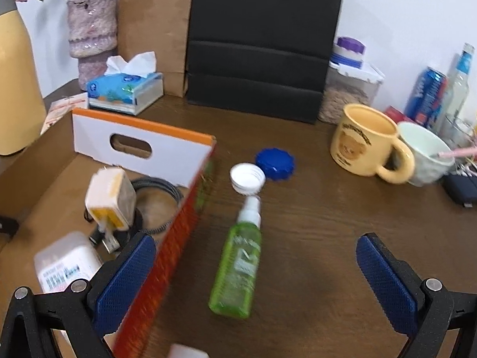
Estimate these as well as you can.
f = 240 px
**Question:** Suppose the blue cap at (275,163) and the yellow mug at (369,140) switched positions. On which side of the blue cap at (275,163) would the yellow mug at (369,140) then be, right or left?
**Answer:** left

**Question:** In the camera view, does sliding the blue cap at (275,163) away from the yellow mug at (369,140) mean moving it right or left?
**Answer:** left

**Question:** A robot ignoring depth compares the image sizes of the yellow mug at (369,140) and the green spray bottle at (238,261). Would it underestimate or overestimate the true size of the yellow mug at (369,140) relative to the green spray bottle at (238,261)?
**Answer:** underestimate

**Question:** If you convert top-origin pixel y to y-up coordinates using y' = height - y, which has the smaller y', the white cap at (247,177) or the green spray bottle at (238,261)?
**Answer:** the green spray bottle

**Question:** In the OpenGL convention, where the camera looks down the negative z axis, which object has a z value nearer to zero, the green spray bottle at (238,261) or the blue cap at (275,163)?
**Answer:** the green spray bottle

